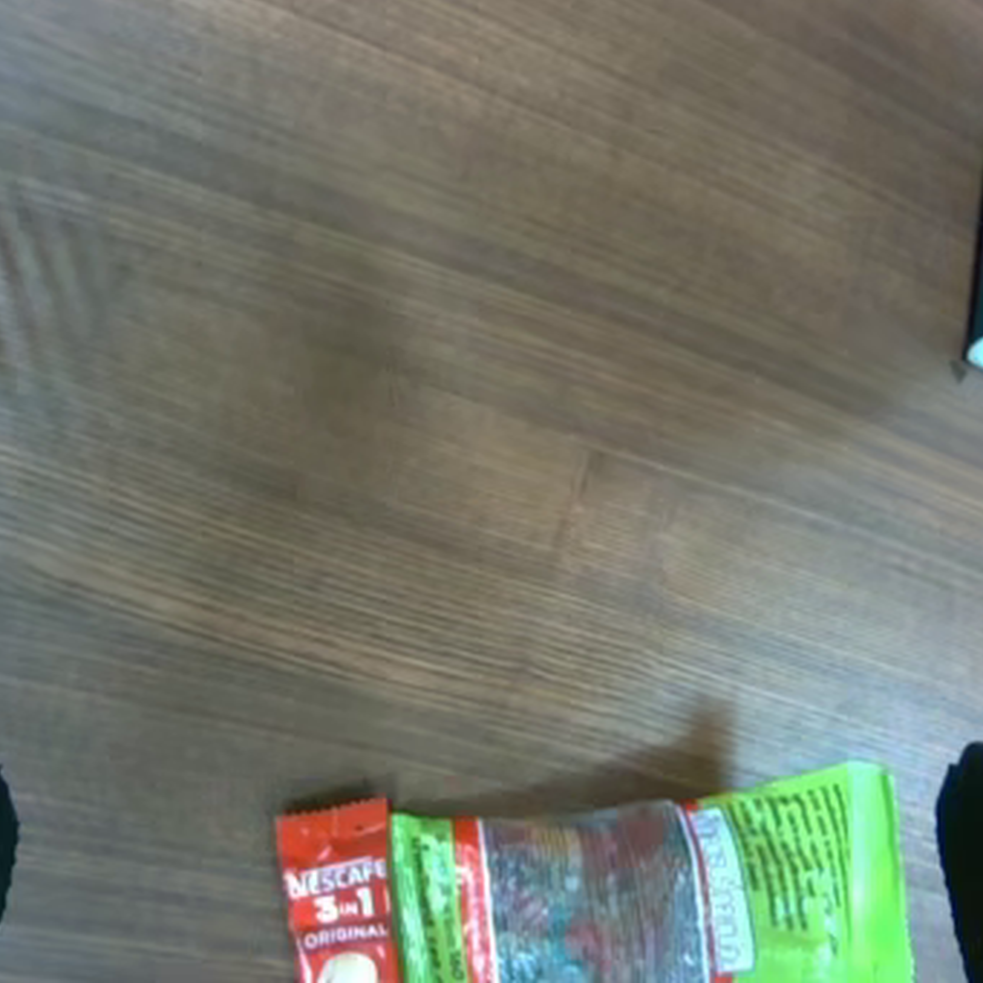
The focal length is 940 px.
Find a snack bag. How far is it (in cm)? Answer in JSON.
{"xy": [730, 886], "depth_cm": 28.6}
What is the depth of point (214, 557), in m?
0.289
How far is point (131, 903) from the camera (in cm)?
27.2
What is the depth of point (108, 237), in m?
0.290
